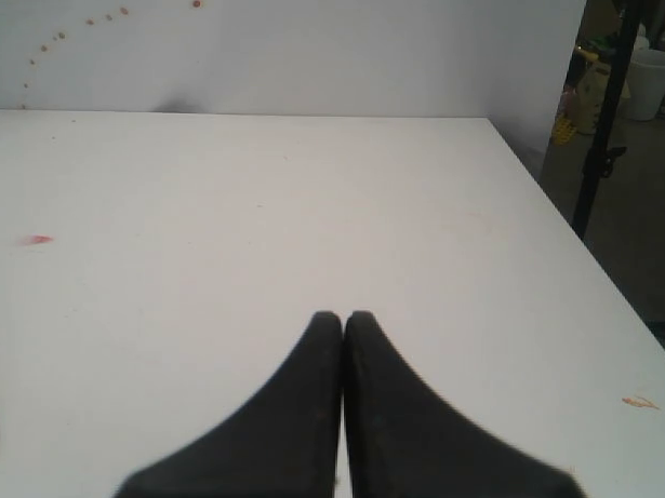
- What depth would a depth sensor at the camera report for the surface at x=449, y=146? Use mm. A rough figure will do. Tell me briefly.
- The depth of the surface at x=449, y=146 is 647 mm.
- Along the camera's depth axis, how much farther is the surface at x=580, y=71 than the surface at x=7, y=144? Use mm. A rough figure will do. Use a full sentence.
- The difference in camera distance, the surface at x=580, y=71 minus the surface at x=7, y=144, is 2035 mm.
- Could you estimate how far the surface at x=345, y=178 is from the camera? Use mm. A rough figure will do. Use a full sentence.
- The surface at x=345, y=178 appears at a camera distance of 569 mm.
- What is the true 3D distance from the surface at x=596, y=221 to the surface at x=449, y=146? Use mm. A rough figure will do. Use a full sentence.
- The actual distance between the surface at x=596, y=221 and the surface at x=449, y=146 is close to 1411 mm.
- Work out how far the surface at x=596, y=221 is from the camera's viewpoint. Use mm. A rough figure will do. Use a full sentence.
- The range from the camera to the surface at x=596, y=221 is 1835 mm.
- Which has the larger distance to the camera, the surface at x=553, y=311 or the surface at x=491, y=117? Use a full sentence.
- Given the surface at x=553, y=311 and the surface at x=491, y=117, the farther one from the lens is the surface at x=491, y=117.
- Not the pixel distance, the real one: how far is the surface at x=491, y=117 from the surface at x=345, y=178? Use mm. A rough figure will do. Use a full sentence.
- The segment joining the surface at x=491, y=117 and the surface at x=345, y=178 has a length of 271 mm.
